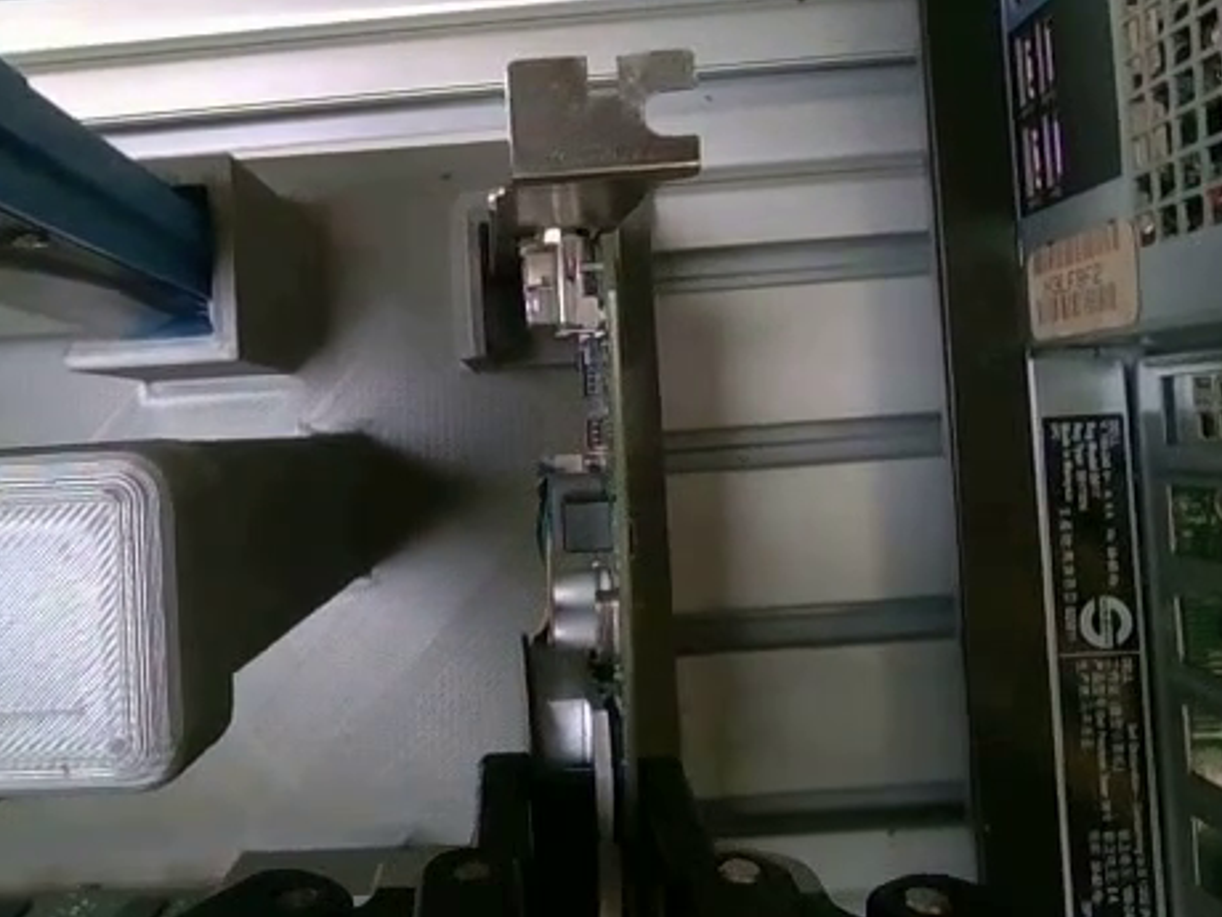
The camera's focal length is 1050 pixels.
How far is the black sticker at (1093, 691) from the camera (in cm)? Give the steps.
Real size ~ 1.5 cm
Edge pixels: (1058, 694), (1142, 688)
Apparent size = sqrt((1142 - 1058)**2 + (694 - 688)**2) = 84 px
Depth = focal length * real size / apparent size = 1050 * 1.5 / 84 = 18.8 cm
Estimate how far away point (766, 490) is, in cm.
22.4
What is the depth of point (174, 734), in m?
0.086
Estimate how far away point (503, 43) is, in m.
0.234
